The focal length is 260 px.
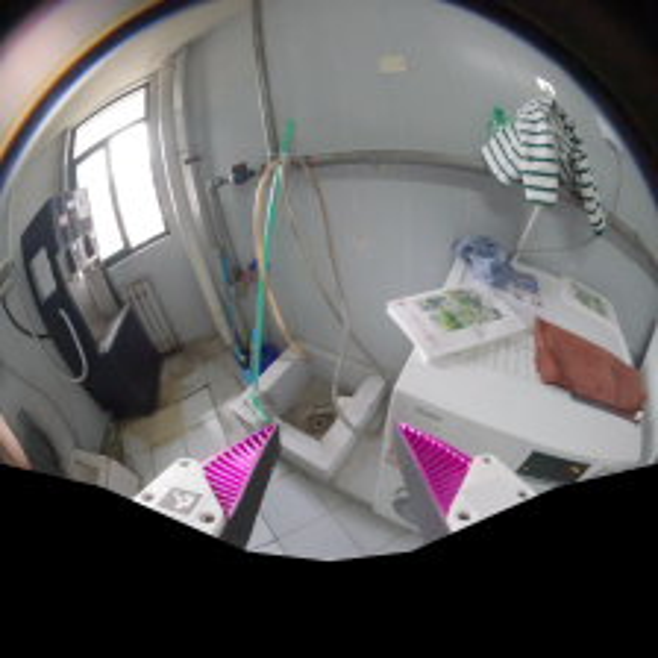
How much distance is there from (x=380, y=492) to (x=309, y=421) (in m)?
0.79

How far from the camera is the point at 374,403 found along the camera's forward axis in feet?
3.74

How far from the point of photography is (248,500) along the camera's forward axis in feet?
0.28

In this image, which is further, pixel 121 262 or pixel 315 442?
pixel 121 262

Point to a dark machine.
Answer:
(83, 295)

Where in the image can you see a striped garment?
(547,154)

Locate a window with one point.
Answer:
(113, 171)

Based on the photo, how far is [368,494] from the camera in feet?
2.98

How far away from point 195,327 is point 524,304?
7.531 feet

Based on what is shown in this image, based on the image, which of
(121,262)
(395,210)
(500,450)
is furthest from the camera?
(121,262)

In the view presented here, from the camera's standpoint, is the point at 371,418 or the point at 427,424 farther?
the point at 371,418

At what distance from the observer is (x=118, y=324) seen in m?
1.31

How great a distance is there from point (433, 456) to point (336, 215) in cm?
96.1

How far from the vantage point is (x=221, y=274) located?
1.60m

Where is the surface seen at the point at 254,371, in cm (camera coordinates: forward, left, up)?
(111.3, 33.9, -19.5)

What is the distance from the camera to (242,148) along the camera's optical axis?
3.173 feet

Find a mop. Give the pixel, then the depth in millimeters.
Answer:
(268, 239), 895 millimeters

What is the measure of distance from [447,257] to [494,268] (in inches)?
10.61

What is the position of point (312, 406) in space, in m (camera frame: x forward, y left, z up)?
(1.424, 0.095, -0.449)

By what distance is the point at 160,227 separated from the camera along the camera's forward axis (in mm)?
1753

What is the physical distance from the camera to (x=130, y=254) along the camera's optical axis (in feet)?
5.39

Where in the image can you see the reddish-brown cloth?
[586,365]

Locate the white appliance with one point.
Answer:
(544, 436)
